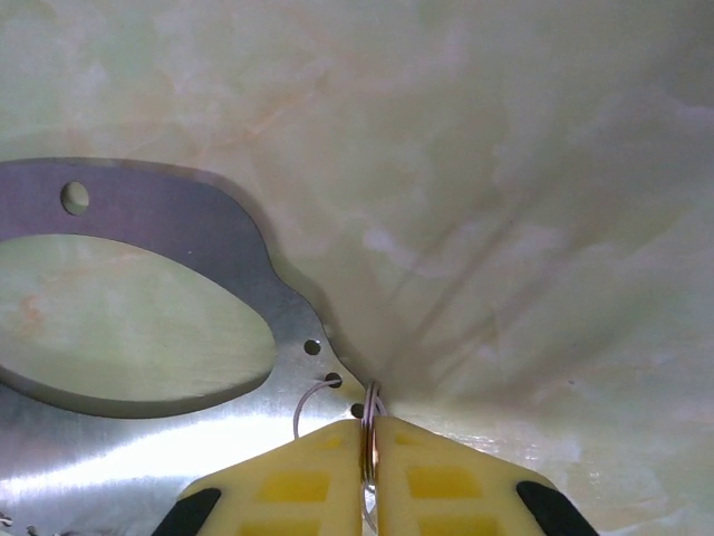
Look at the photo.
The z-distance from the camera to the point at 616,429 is 10.0 centimeters.
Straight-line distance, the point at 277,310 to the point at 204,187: 3.6 centimeters.
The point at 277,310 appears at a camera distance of 11.1 centimeters.
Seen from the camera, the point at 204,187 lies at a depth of 10.9 centimeters.
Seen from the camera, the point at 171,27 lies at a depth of 10.5 centimeters.
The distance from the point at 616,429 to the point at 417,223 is 6.6 centimeters.
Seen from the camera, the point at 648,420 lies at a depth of 9.8 centimeters.
